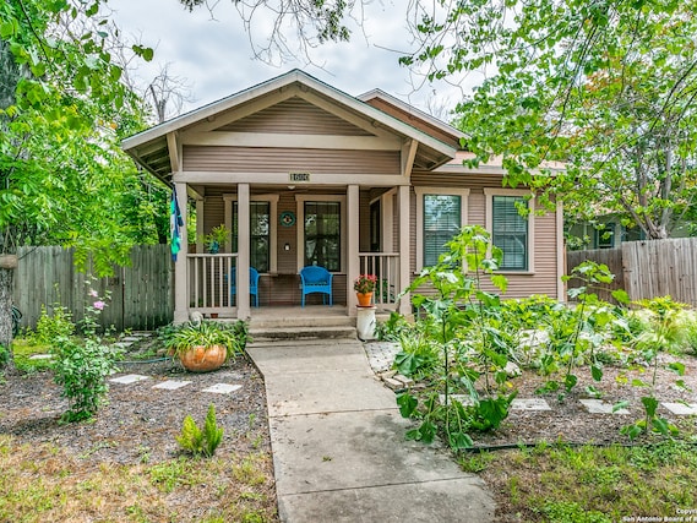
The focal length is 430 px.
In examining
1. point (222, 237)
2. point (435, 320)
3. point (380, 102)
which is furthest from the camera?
point (380, 102)

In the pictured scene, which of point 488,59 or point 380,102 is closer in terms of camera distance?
point 488,59

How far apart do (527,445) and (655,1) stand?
337cm

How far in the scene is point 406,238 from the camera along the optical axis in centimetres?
739

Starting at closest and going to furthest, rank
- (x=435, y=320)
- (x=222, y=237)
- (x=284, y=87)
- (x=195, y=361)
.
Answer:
1. (x=435, y=320)
2. (x=195, y=361)
3. (x=284, y=87)
4. (x=222, y=237)

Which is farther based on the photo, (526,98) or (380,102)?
(380,102)

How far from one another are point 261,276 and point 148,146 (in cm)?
332

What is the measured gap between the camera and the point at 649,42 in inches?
183

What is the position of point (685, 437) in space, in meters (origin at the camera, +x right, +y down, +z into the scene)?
(2.47, 1.29, 3.25)

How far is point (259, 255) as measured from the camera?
30.4 ft

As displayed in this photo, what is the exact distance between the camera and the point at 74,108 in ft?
7.47

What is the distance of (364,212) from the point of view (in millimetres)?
9859

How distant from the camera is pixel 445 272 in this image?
9.82 ft

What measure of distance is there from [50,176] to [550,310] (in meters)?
5.75

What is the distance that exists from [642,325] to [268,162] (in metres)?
5.97

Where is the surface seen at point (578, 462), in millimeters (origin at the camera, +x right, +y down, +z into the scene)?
(1485, 1298, 2841)

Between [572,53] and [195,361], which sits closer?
[572,53]

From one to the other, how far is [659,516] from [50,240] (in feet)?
45.0

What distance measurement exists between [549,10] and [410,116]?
21.6 ft

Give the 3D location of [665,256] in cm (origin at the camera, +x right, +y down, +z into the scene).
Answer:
(699, -11, 976)

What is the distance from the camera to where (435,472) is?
2764 mm

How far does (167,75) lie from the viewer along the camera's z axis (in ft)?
46.5

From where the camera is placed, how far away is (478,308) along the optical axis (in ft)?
11.9
